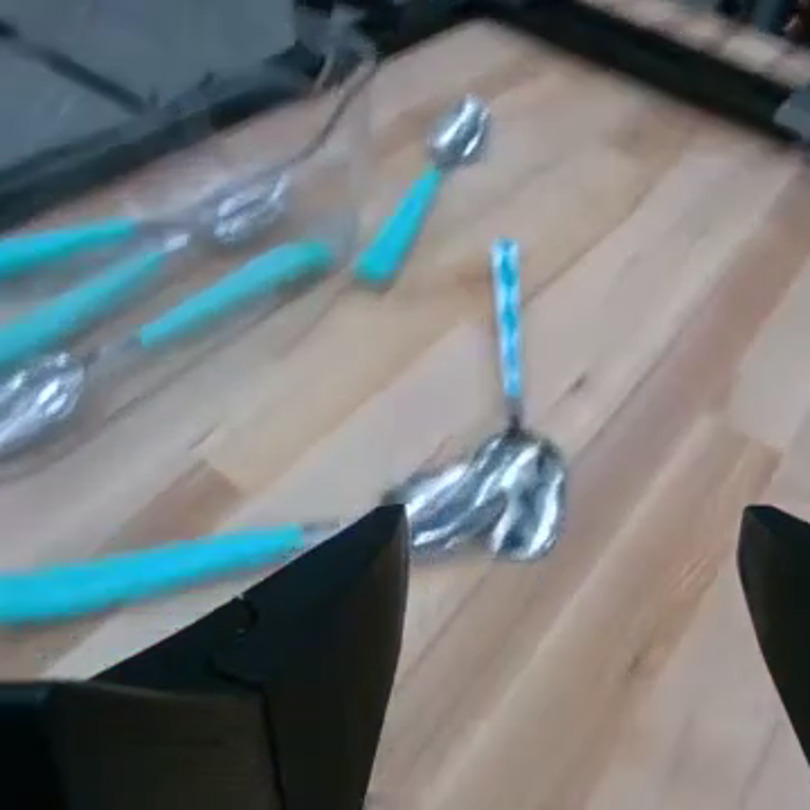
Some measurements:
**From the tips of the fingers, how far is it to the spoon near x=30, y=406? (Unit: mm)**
That's about 290mm.

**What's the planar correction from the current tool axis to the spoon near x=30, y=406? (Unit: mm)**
It's 213mm to the left and 46mm down.

